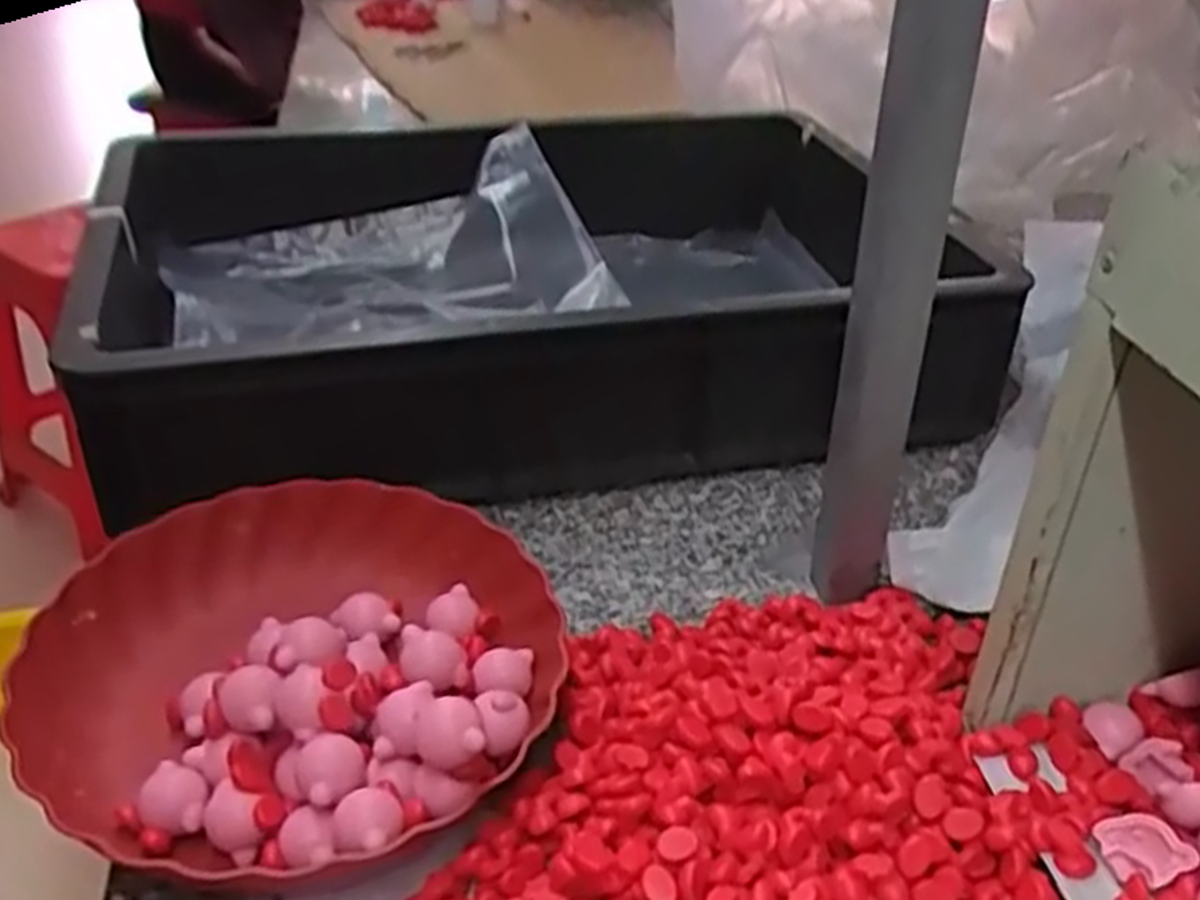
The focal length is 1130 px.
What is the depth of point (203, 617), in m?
0.512
